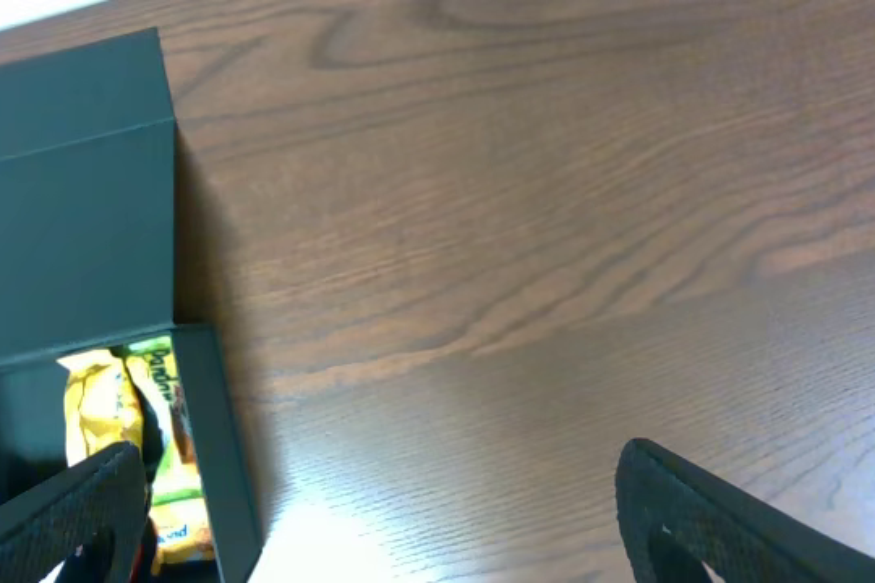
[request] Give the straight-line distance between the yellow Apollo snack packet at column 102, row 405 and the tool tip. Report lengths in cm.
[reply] ~33.8 cm.
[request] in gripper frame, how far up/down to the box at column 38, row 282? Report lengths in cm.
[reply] 7.2 cm down.
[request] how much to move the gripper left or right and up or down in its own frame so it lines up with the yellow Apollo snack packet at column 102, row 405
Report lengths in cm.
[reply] 19.3 cm left, 15.8 cm down.
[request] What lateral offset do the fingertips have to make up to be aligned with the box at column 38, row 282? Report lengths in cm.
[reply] 22.9 cm left.
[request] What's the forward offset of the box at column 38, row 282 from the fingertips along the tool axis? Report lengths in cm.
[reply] ~25.1 cm.
